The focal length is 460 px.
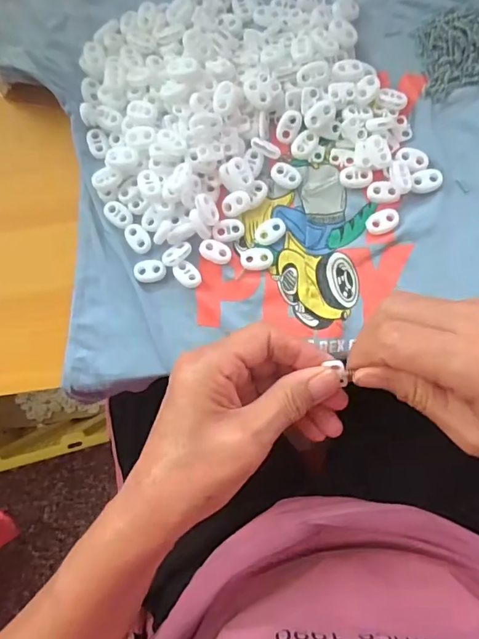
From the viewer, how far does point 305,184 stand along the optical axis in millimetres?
325

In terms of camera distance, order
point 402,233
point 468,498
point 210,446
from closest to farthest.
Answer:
point 210,446
point 402,233
point 468,498

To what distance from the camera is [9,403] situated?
2.693 ft

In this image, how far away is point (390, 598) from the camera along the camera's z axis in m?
0.273

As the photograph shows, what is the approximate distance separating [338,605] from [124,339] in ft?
0.706

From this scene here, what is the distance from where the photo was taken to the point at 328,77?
31.8 centimetres

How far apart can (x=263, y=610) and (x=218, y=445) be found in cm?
12.7

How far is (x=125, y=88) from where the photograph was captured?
12.75 inches

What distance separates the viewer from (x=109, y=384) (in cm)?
32.7

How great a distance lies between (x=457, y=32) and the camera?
0.322 meters

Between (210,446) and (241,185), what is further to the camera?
(241,185)

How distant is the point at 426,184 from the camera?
12.38 inches

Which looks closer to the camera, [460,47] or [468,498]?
[460,47]

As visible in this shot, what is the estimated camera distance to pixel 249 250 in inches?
12.69

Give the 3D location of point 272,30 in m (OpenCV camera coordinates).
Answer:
(0.023, -0.206, 0.325)

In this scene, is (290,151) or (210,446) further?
(290,151)

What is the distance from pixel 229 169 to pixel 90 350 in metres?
0.159

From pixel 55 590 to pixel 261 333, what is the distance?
0.569 feet

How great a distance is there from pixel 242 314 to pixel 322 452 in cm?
25.2

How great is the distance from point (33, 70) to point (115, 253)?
5.27 inches

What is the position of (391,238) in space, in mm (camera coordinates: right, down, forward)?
(104, -56, 315)

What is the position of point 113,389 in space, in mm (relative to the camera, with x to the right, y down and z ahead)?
(-91, 51, 331)

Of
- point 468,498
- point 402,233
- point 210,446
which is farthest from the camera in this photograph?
point 468,498
